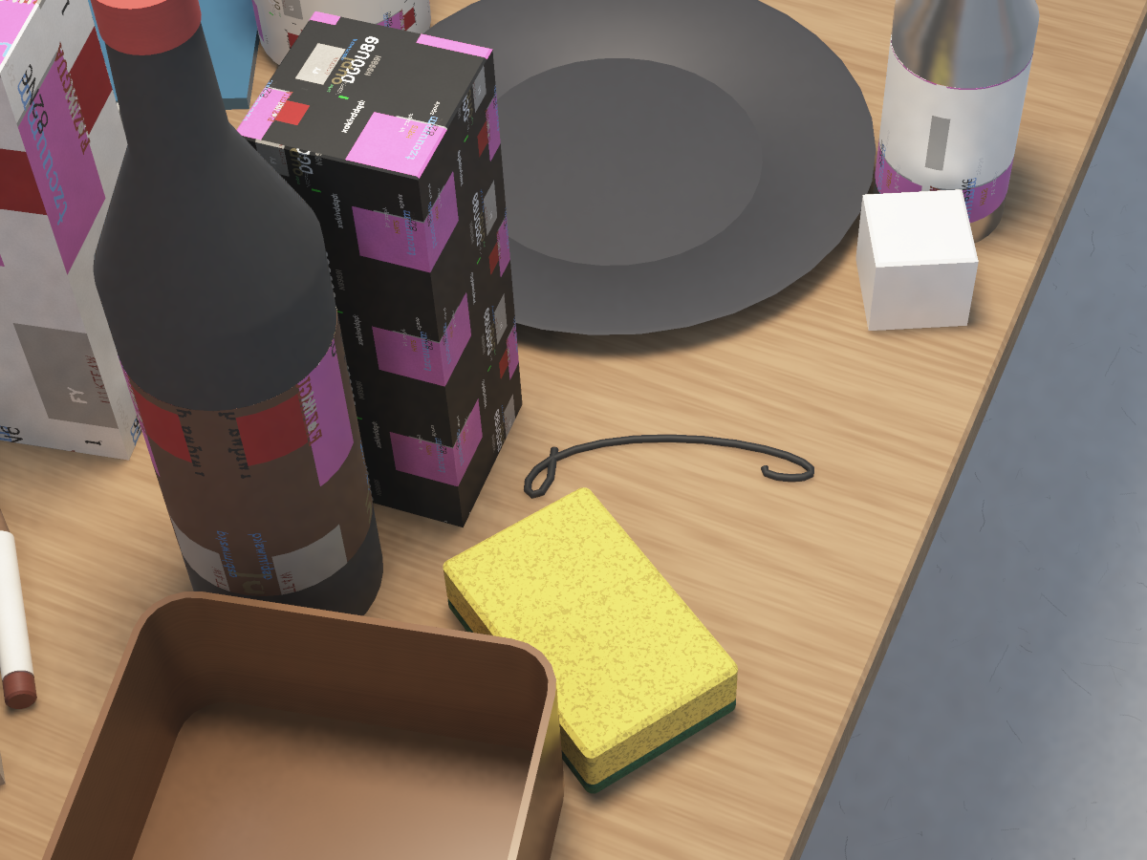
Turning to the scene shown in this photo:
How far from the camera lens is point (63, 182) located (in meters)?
0.748

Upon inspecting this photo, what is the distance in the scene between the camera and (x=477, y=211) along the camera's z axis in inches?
29.13

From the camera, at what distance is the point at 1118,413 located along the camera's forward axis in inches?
64.75

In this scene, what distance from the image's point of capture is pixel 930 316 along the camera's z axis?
0.877 m

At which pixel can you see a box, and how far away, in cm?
[406, 246], 70.0 cm

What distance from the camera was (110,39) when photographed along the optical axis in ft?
1.913

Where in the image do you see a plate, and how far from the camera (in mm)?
(665, 156), 951 mm

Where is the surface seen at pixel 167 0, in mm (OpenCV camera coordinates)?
(-115, -121, 572)

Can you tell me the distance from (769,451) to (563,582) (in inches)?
4.74

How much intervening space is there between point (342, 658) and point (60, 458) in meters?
0.195

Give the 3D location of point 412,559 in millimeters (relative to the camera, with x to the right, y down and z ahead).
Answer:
(-65, 52, 817)

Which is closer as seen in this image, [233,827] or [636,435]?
[233,827]

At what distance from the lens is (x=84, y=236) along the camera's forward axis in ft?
2.540

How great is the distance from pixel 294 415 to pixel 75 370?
0.529 ft

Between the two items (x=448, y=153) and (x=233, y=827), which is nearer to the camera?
(x=448, y=153)

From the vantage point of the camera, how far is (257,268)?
64.2cm

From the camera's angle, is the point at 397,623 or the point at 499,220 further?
the point at 499,220

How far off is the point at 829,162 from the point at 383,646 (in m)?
0.346

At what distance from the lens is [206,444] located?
27.11 inches
